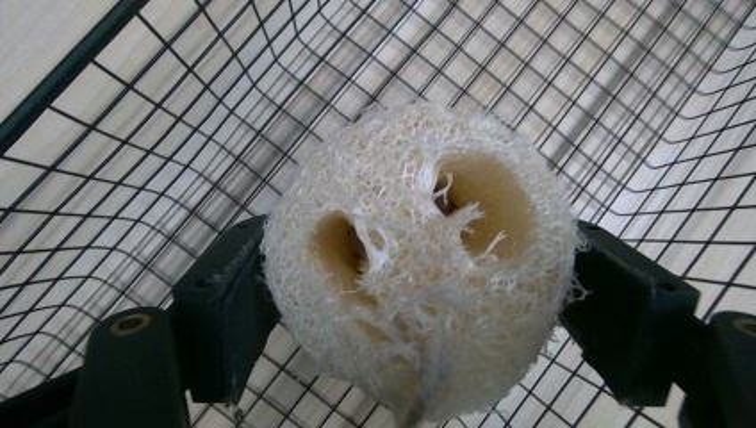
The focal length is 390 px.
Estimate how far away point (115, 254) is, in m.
0.145
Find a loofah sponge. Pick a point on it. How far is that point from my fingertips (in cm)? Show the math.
Where the fingertips would meet: at (411, 239), depth: about 11.4 cm
Loofah sponge: at (421, 243), depth: about 6.8 cm
Forward = object depth - fingertip depth = 6.8 - 11.4 = -4.6 cm
Right of the fingertips: about -0.2 cm
Down from the fingertips: about -0.2 cm
Distance = sqrt(forward^2 + right^2 + down^2) = sqrt((-4.6)^2 + (-0.2)^2 + (-0.2)^2) = 4.6 cm
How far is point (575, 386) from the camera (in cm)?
15.8
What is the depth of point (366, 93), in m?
0.155
